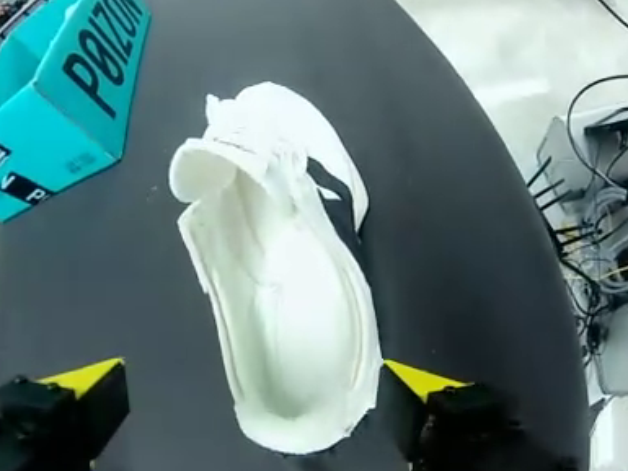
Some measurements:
> Give me the depth of the surface at column 238, row 88. Answer in centimetres.
36.9cm
> Give me the depth of the surface at column 168, row 338. Answer in centimetres.
26.8cm
> Give me the depth of the surface at column 325, row 13. Answer in centimetres.
40.1cm
